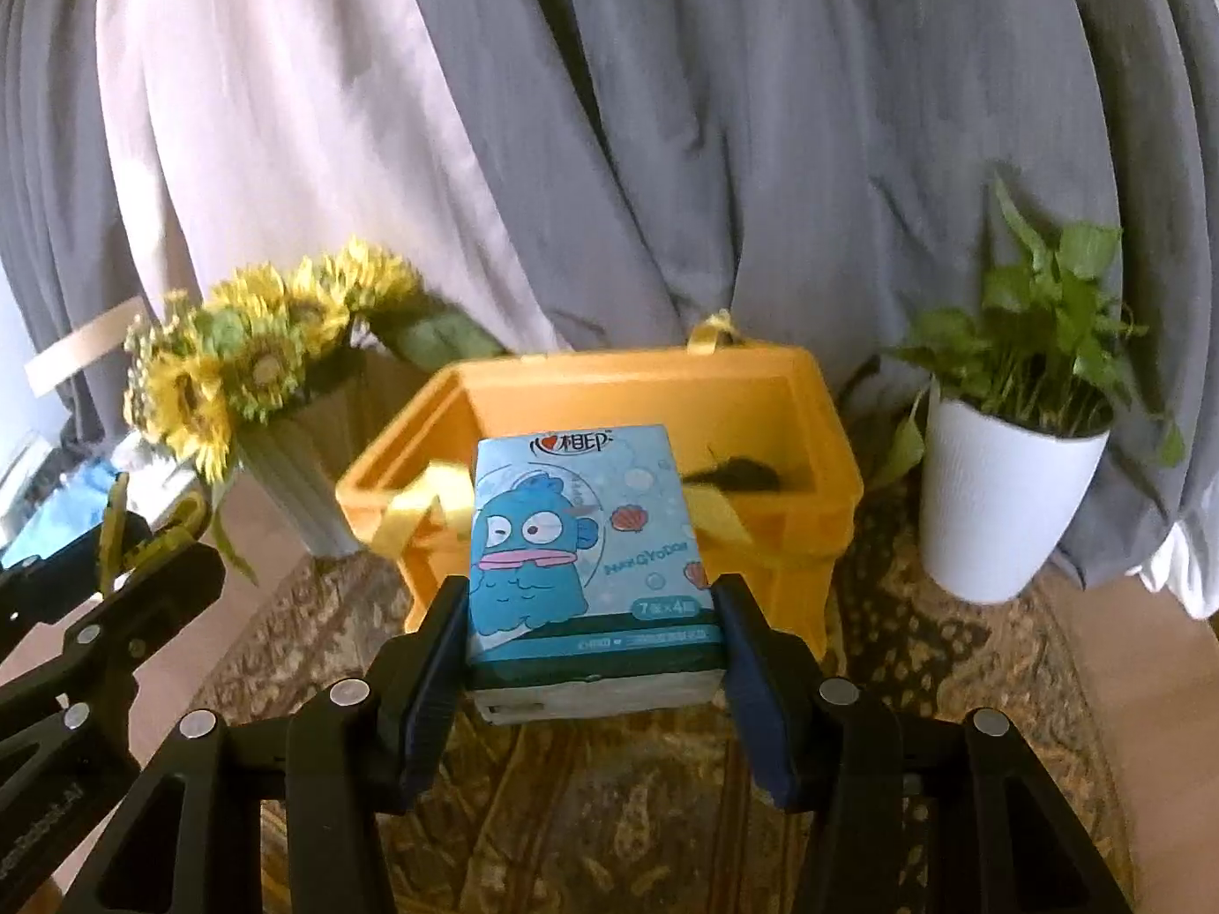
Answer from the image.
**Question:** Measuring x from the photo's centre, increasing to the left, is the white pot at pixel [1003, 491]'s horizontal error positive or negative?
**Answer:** negative

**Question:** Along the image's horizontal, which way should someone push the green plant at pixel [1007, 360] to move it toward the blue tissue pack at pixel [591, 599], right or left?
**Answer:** left

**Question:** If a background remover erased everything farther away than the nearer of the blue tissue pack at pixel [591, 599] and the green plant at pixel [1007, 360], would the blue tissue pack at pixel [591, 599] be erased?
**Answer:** no

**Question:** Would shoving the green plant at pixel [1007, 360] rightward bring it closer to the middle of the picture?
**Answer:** no

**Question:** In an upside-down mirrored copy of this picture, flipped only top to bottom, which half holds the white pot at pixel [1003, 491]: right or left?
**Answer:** right

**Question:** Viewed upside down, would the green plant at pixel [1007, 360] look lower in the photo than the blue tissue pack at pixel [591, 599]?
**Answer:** yes

